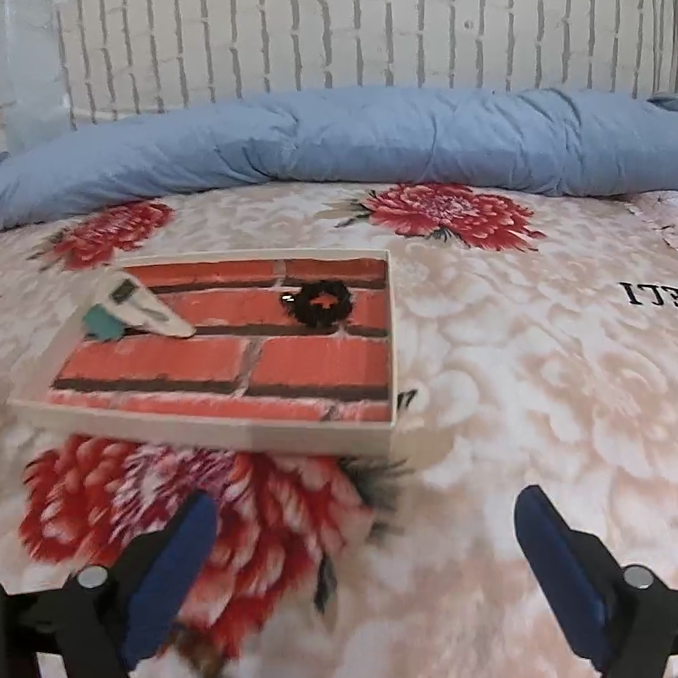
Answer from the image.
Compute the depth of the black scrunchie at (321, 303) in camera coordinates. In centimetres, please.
About 40.4 centimetres
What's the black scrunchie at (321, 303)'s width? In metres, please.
About 0.060 metres
